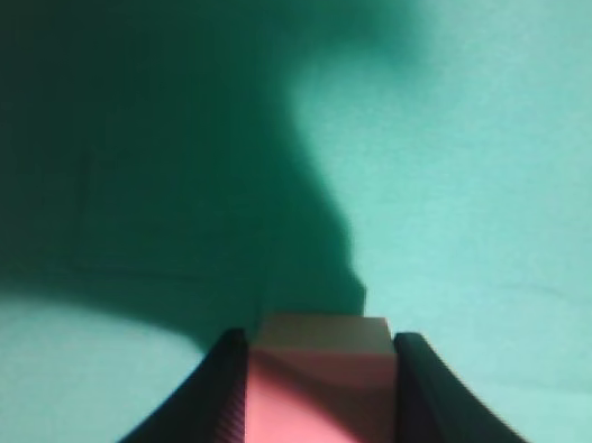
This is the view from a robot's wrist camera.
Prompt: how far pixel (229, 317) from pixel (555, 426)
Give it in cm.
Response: 10.7 cm.

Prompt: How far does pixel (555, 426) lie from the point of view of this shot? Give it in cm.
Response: 16.7 cm.

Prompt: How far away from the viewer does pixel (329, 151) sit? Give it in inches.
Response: 5.4 in.

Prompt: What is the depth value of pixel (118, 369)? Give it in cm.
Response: 13.7 cm.

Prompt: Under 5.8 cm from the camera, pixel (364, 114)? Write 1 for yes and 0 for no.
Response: 0

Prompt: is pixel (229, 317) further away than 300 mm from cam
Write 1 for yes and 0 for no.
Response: 0

